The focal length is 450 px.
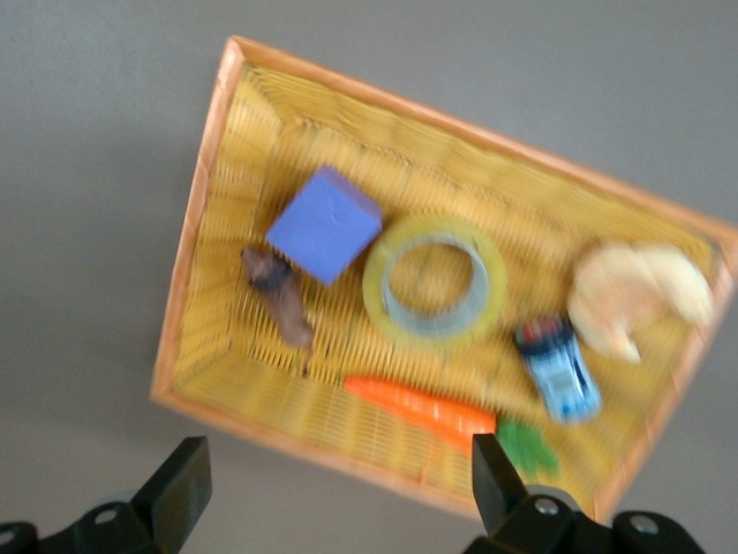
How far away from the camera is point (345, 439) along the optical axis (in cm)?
38.3

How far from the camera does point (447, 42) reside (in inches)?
13.69

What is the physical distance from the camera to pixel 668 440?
425 mm

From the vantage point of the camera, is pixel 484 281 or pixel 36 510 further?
pixel 36 510

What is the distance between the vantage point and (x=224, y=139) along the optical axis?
309mm

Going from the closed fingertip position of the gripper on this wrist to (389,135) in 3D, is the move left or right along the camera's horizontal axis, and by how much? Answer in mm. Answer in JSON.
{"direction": "right", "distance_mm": 24}

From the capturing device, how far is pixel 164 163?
0.381 meters

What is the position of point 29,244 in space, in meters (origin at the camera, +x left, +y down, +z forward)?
(0.313, -0.032, 0.404)

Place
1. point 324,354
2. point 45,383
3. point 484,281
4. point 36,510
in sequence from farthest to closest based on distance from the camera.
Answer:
point 36,510 > point 45,383 > point 324,354 > point 484,281

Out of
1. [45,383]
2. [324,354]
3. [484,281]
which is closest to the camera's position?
[484,281]

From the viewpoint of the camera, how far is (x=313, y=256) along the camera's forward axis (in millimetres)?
325

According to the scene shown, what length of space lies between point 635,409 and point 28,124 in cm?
56.3

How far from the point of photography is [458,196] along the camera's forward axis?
14.55 inches

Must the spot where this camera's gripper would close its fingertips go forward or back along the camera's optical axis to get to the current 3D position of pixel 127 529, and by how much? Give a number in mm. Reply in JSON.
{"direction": "back", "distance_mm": 65}

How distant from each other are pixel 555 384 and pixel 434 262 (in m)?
0.142

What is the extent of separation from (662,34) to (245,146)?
329 millimetres

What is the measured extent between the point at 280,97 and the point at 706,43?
0.327 meters

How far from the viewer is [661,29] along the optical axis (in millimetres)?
339

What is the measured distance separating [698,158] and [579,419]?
24.3 centimetres

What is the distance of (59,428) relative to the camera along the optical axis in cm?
45.2

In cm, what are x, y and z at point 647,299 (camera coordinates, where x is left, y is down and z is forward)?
(-20.5, 1.5, 32.9)

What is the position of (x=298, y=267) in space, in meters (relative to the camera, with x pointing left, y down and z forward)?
(0.064, -0.010, 0.388)

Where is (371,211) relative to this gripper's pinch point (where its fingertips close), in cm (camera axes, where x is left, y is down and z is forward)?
(-1.1, -11.0, 17.0)

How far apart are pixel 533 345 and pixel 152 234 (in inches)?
13.50

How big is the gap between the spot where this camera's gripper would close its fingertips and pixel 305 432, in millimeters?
229

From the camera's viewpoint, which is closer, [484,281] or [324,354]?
[484,281]
